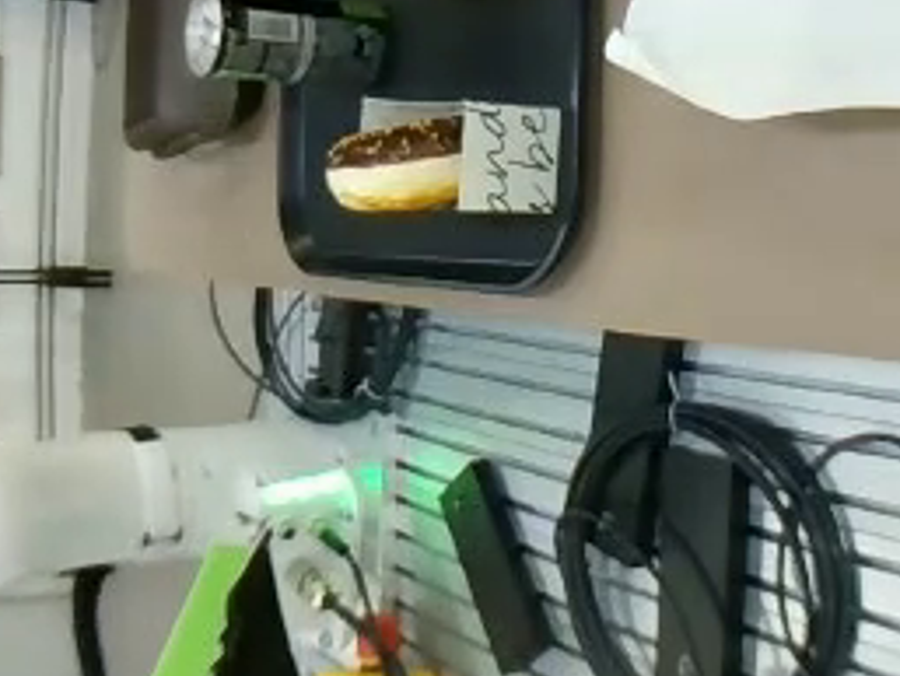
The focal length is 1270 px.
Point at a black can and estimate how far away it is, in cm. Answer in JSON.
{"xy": [246, 36], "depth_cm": 69.0}
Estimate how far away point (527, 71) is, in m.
0.65
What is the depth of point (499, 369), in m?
0.92
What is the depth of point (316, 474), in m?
1.06
